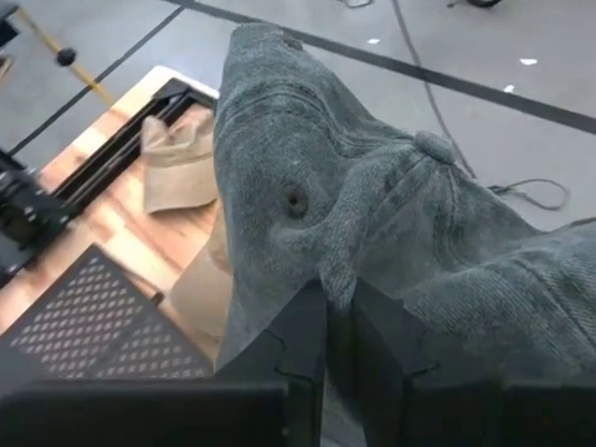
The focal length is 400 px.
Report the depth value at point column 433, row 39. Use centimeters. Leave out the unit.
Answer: 193.4
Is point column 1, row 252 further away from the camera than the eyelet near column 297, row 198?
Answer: yes
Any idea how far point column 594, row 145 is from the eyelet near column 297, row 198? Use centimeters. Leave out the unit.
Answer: 170.3
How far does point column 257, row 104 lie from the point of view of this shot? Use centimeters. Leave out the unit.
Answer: 11.8
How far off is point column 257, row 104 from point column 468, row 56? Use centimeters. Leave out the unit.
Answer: 200.3
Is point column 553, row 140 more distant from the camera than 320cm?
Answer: no
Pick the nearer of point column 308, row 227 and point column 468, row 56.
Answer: point column 308, row 227
